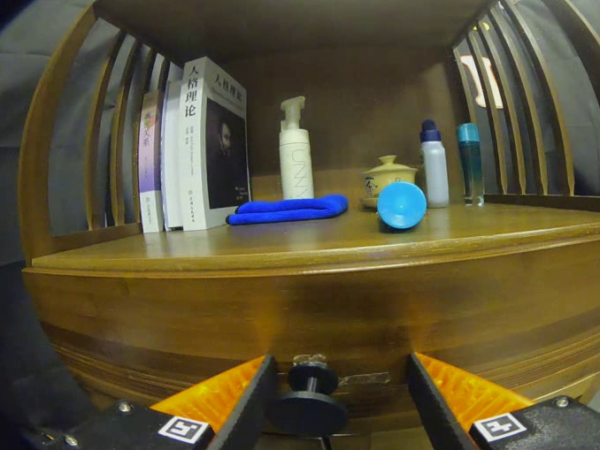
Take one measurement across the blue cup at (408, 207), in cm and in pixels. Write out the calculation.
Physical size ≈ 3.2 cm
Opposite edges: (377, 207), (426, 207)
Size in the image = 426 - 377 = 49 px
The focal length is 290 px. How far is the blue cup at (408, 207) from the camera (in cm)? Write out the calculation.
Distance = focal length × physical size / size in the image = 290 × 3.2 / 49 = 18.9 cm
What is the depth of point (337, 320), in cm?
13.7
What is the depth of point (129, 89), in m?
0.276
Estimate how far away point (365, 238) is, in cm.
16.6
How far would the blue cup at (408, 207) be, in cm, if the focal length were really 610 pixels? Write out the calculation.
Distance = focal length × physical size / size in the image = 610 × 3.2 / 49 = 39.8 cm
